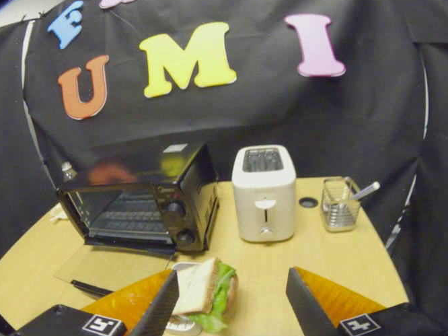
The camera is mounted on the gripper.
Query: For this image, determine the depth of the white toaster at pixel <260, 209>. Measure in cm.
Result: 41 centimetres.
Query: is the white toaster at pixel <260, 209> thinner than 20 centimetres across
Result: Yes.
